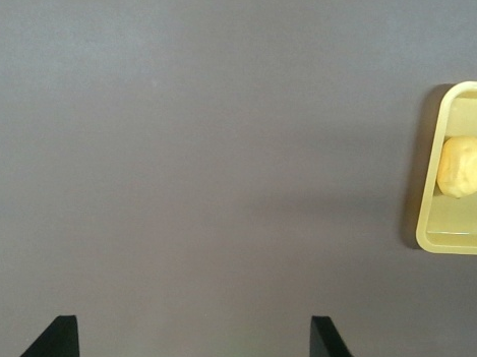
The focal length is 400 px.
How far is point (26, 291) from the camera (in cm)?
68.1
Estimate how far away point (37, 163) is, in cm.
62.0
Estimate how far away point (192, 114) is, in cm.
59.4
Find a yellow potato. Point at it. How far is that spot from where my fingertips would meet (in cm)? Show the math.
Where the fingertips would meet: at (194, 342), depth ≈ 16.4 cm
Yellow potato: at (464, 158), depth ≈ 56.3 cm
Forward = object depth - fingertip depth = 56.3 - 16.4 = 39.9 cm
Right of the fingertips ≈ 36.3 cm
Down from the fingertips ≈ -11.3 cm
Straight-line distance = √(forward² + right² + down²) = √(39.9² + 36.3² + (-11.3)²) = 55.1 cm
